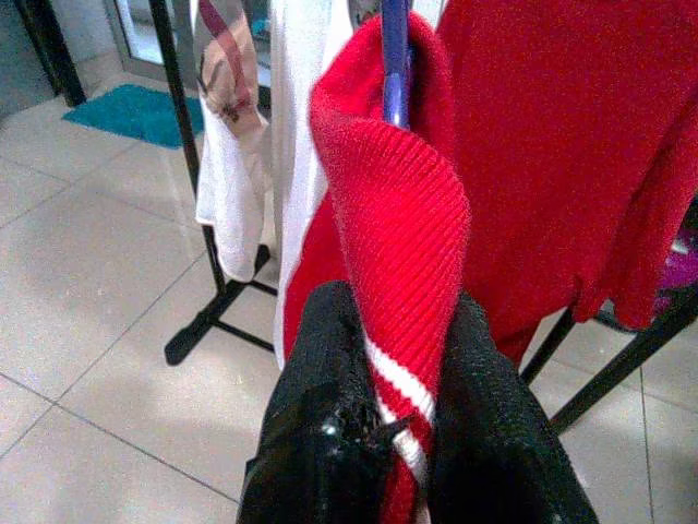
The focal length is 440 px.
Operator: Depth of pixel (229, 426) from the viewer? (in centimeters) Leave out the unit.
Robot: 82.4
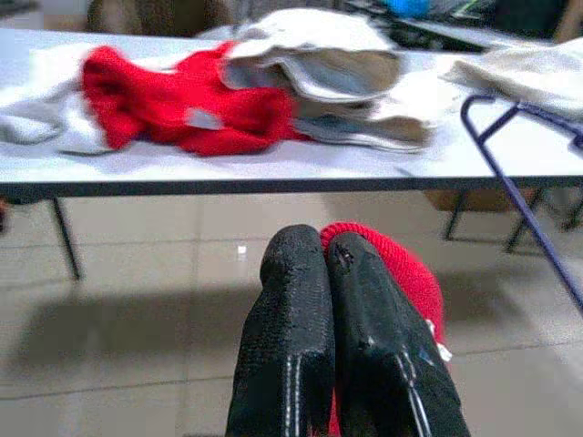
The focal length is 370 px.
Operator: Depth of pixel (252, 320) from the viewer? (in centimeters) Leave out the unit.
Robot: 6.6
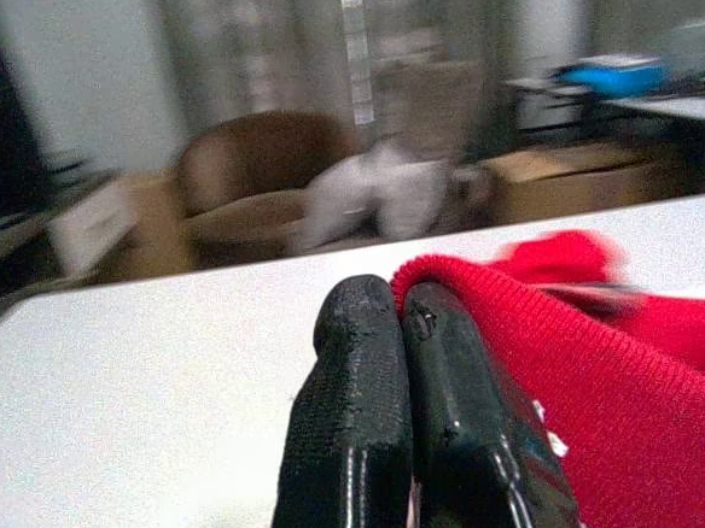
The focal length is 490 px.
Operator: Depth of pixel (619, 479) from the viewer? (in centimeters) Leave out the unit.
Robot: 8.9
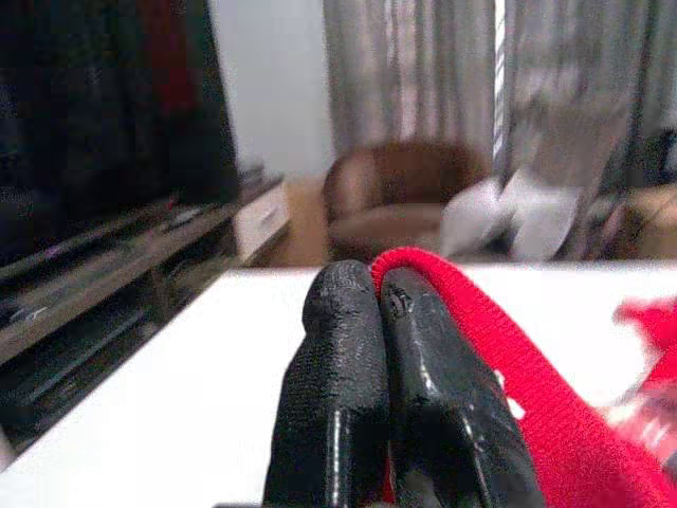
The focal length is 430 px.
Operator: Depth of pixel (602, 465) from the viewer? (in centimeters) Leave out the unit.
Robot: 8.1
